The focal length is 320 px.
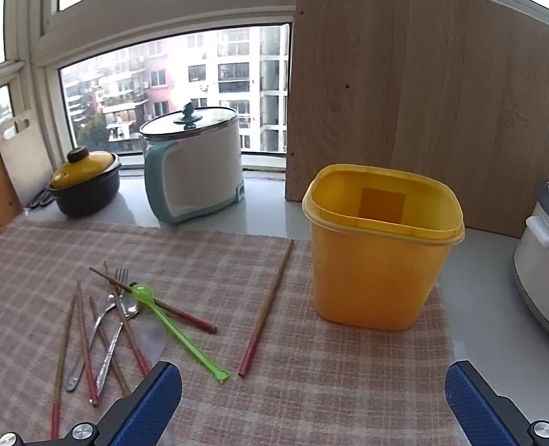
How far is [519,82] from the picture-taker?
1.168 feet

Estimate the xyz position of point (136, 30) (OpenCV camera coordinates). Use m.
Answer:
(-0.294, -0.405, 0.515)

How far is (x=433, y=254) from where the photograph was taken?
9.26 inches

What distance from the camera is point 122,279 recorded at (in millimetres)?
388

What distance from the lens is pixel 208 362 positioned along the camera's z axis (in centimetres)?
28.6

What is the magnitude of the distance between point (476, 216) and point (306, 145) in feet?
1.050

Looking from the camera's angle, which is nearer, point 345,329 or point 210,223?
point 345,329

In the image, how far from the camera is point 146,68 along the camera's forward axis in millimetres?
615

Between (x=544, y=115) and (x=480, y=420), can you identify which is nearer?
(x=480, y=420)

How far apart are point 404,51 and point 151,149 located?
39.6 cm

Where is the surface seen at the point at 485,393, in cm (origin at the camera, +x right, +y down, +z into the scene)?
(6.4, 5.1, 6.9)

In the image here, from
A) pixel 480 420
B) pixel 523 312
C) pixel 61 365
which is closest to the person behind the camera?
pixel 480 420

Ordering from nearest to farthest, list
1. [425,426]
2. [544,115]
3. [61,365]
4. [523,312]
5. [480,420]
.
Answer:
[480,420] → [425,426] → [61,365] → [523,312] → [544,115]

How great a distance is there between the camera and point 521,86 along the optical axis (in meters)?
0.357

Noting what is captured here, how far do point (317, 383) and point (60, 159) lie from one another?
877 mm

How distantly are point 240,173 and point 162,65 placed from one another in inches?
13.19

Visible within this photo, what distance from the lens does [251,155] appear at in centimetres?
67.9

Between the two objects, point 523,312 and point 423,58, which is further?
point 423,58

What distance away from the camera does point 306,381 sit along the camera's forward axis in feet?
0.877

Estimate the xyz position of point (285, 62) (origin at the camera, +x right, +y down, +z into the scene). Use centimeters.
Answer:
(1.2, -31.6, 56.1)

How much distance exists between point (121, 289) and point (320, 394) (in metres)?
0.285

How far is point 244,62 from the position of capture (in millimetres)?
578

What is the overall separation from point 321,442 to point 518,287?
0.332m
